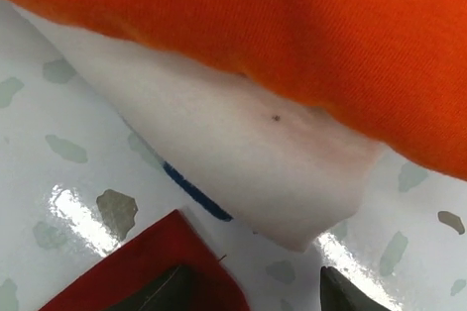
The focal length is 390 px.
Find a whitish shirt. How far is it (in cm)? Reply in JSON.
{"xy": [239, 139], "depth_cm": 8.8}
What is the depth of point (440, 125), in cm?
7.4
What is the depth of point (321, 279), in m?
0.152
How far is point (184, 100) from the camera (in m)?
0.086
